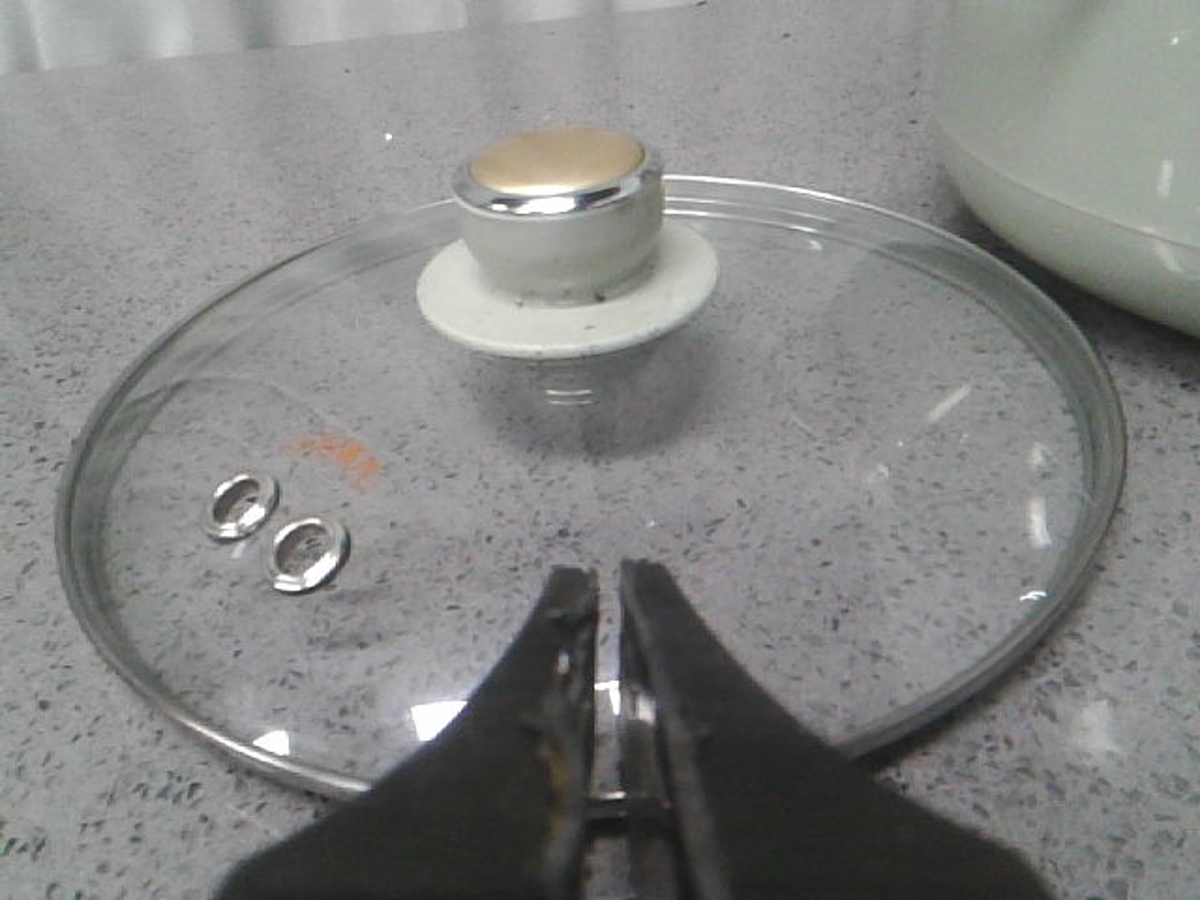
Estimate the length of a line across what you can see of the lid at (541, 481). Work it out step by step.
Real size ≈ 23.8 cm
Opposite edges: (61, 519), (1123, 436)
Size in pixels = sqrt((1123 - 61)^2 + (519 - 436)^2) = 1065 px
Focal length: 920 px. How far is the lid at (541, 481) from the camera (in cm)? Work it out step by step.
Depth = focal length * real size / size in pixels = 920 * 23.8 / 1065 = 20.6 cm
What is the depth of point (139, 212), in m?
0.38
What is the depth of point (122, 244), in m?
0.35
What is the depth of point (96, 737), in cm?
16.5
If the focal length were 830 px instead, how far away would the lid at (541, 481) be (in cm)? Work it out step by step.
Depth = focal length * real size / size in pixels = 830 * 23.8 / 1065 = 18.5 cm
